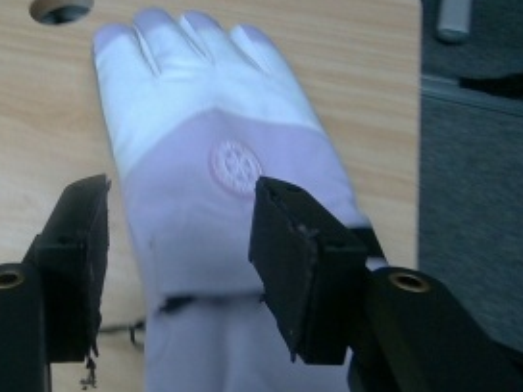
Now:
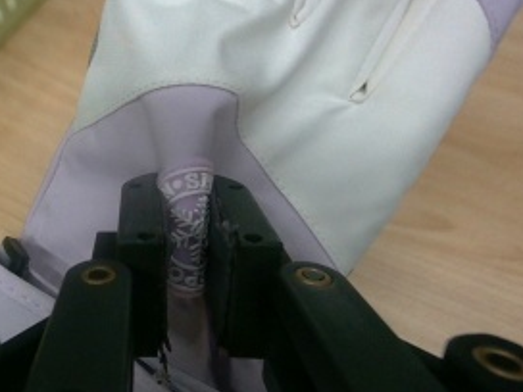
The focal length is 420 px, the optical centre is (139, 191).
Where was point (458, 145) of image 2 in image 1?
[14, 114]
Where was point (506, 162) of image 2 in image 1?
[49, 123]
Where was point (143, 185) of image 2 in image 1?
moved
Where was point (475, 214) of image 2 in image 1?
[4, 172]
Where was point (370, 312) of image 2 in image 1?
on the gripper
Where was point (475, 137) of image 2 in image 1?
[32, 105]
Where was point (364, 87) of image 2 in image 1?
out of view
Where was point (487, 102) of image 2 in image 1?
[54, 74]
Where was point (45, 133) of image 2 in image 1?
out of view
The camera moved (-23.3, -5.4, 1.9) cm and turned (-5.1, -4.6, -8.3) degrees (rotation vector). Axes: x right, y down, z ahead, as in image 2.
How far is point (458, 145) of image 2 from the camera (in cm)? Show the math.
In image 1: (14, 114)
Lens distortion: small
Without the rotation = (14, 114) rotated by (5.1, 4.6, 8.3) degrees = (63, 62)
Disparity in x = 63 − 458 = -395 px
Pixels from centre = 63 − 139 = -76 px
Depth = (focal length × move right − pixels from centre × move ahead) / disparity = (420 × (-23.3) − (-76) × 1.9) / (-395) = (-9786 − (-144.4)) / (-395) = -9641.6 / (-395) = 24.4 cm
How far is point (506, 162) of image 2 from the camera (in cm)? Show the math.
In image 1: (49, 123)
Lens distortion: small
Without the rotation = (49, 123) rotated by (5.1, 4.6, 8.3) degrees = (96, 75)
Disparity in x = 96 − 506 = -410 px
Pixels from centre = 96 − 139 = -43 px
Depth = (focal length × move right − pixels from centre × move ahead) / disparity = (420 × (-23.3) − (-43) × 1.9) / (-410) = (-9786 − (-81.7)) / (-410) = -9704.3 / (-410) = 23.7 cm
